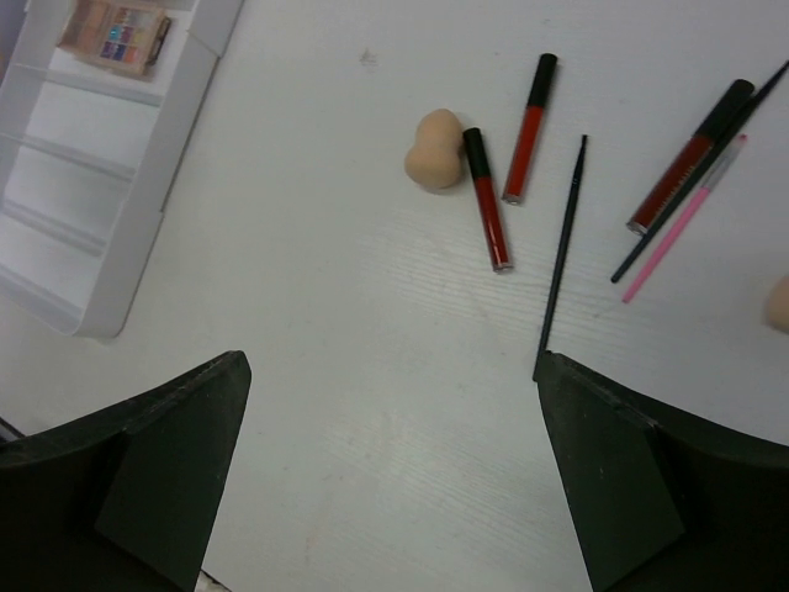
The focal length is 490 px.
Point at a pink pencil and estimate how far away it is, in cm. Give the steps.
Pixel: (719, 169)
Endpoints: (623, 301), (744, 135)
Size in the image = sqrt((744 - 623)^2 + (301 - 135)^2) = 205 px
Real size: about 11.9 cm
Distance from the camera = focal length * real size / size in the image = 490 * 11.9 / 205 = 28.4 cm
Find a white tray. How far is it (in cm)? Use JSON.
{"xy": [94, 138], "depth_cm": 51.2}
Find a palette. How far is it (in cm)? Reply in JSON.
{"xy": [118, 36], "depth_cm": 49.0}
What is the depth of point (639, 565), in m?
0.09
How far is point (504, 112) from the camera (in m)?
0.34
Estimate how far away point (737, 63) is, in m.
0.29
